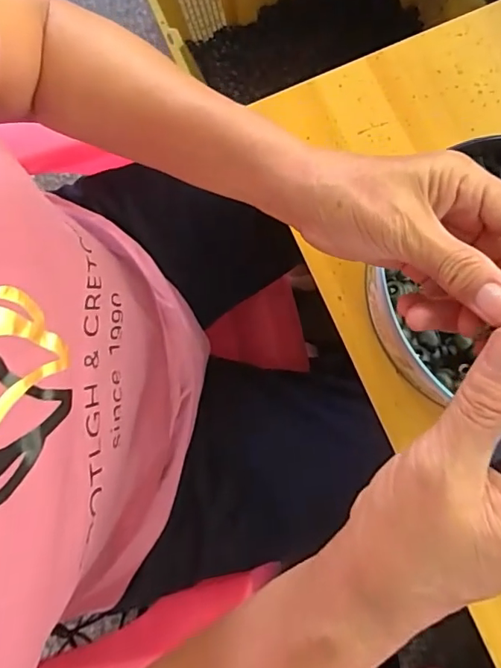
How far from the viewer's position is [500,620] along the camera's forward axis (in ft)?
1.259

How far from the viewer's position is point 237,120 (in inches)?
10.13

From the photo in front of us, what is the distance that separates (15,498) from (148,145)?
19.2 cm

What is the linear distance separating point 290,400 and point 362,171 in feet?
1.075

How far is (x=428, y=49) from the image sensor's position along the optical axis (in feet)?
1.166

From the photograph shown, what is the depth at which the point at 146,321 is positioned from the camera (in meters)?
0.341

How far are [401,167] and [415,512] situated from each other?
145mm

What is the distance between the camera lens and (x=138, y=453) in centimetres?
34.3

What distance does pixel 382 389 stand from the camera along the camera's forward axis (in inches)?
14.53

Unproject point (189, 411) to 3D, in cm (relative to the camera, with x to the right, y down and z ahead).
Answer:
(-4.8, 5.1, 46.6)

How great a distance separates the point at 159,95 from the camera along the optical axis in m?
0.273

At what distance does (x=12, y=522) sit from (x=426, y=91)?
0.379m

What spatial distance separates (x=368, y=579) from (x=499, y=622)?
22.0 centimetres

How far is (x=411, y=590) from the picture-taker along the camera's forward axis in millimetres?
214

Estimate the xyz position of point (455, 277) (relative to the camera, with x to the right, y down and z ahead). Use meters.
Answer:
(0.091, -0.029, 0.211)

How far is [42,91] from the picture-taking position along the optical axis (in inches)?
11.58

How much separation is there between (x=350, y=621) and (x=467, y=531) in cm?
6.0

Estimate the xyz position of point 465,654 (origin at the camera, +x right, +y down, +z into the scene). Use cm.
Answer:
(34.6, 46.1, 91.8)
